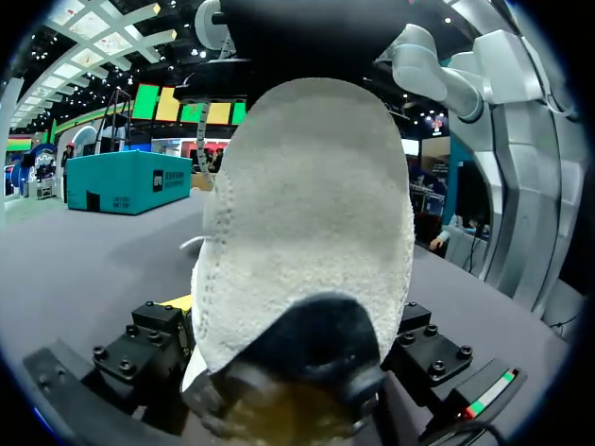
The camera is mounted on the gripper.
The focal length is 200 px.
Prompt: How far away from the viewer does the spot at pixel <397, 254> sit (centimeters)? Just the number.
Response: 5.7

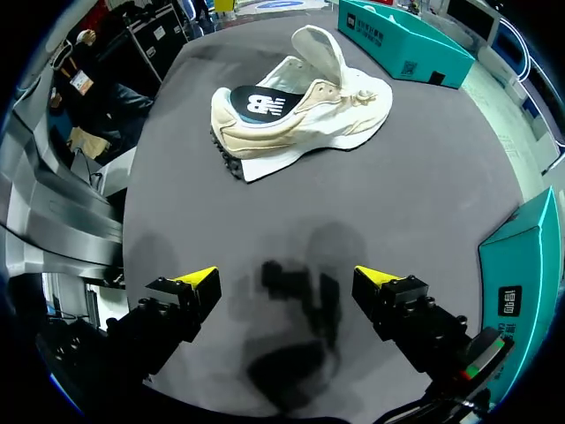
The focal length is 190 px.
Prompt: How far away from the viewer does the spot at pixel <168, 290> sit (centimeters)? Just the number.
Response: 6.1

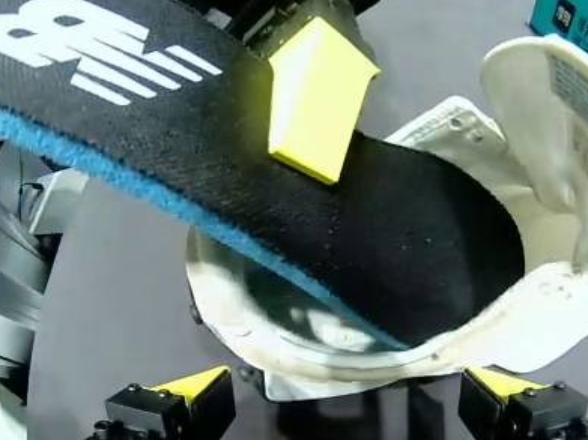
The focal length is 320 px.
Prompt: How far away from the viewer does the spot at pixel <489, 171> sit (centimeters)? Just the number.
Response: 13.2

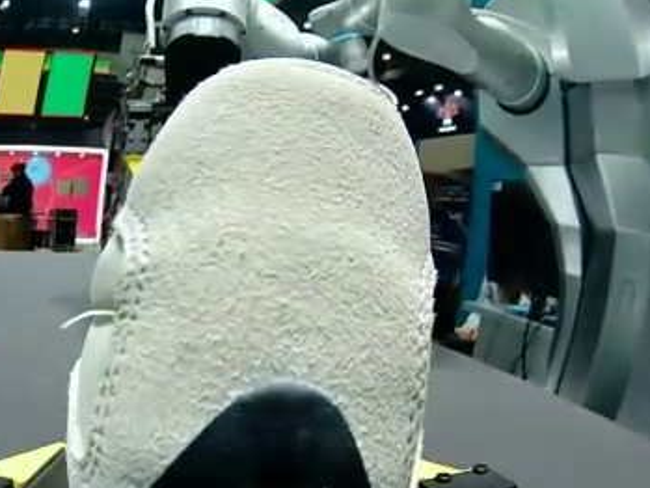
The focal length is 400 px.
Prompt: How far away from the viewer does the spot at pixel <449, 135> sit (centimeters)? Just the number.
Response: 461.4

